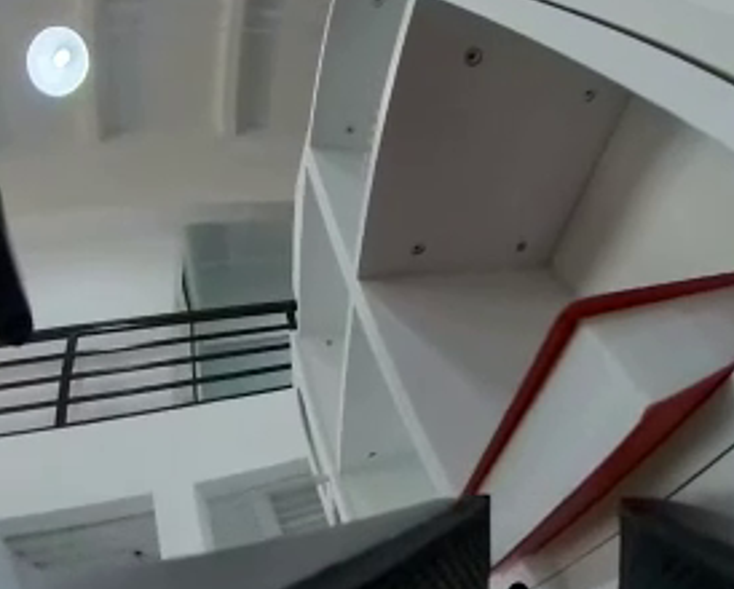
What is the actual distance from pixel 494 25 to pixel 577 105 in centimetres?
11.8

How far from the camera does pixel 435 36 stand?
0.842 ft

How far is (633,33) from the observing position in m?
0.094

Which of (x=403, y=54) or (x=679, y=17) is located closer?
(x=679, y=17)

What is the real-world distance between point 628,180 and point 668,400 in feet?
1.126

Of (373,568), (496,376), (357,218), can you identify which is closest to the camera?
(373,568)

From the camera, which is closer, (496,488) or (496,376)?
(496,488)

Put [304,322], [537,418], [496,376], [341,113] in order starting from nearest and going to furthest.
[537,418], [496,376], [341,113], [304,322]

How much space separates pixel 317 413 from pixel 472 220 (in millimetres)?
508

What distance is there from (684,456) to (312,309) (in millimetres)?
769

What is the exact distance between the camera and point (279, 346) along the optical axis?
2.567 m

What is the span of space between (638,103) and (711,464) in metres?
0.362

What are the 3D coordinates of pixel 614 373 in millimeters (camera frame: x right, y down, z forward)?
(57, 20, 83)

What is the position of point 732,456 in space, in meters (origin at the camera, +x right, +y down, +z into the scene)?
(0.093, 0.047, 0.075)

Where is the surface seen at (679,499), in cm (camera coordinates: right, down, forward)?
(9.4, 7.1, 9.7)

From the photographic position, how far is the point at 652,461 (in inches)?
4.20

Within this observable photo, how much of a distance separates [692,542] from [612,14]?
0.514 feet

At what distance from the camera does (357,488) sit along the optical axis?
26.08 inches

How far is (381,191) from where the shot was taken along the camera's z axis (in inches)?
13.47

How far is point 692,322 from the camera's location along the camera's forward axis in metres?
0.099

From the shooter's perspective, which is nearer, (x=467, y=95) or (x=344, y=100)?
(x=467, y=95)

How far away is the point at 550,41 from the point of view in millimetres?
126

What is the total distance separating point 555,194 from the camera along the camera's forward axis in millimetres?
384
